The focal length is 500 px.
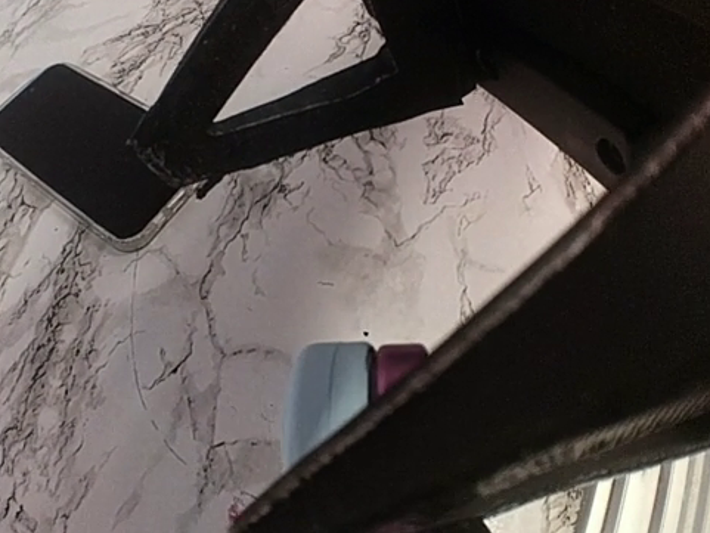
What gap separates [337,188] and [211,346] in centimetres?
10.4

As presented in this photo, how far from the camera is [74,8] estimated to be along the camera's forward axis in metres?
0.317

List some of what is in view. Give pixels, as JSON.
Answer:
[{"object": "grey-blue slab", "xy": [329, 412]}]

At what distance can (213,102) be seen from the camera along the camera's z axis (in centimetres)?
9.5

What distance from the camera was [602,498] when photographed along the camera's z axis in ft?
0.657

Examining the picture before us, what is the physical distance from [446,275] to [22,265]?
21.9cm

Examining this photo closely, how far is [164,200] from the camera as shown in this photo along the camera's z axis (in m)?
0.235

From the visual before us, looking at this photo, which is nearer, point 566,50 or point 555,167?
point 566,50

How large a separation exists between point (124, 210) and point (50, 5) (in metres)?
0.246

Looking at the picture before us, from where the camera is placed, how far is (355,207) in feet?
0.841

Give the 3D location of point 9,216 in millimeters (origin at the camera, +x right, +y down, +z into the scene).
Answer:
(-193, -27, 232)

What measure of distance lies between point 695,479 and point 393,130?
0.864 feet

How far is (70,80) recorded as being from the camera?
263 millimetres

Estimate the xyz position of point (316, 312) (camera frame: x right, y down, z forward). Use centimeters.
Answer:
(-1.8, 2.1, 22.9)

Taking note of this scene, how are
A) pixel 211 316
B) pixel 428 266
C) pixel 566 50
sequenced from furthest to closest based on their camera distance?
1. pixel 428 266
2. pixel 211 316
3. pixel 566 50

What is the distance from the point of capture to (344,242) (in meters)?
0.246

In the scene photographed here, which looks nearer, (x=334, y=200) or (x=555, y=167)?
(x=334, y=200)

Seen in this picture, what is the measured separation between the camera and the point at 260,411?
0.205m
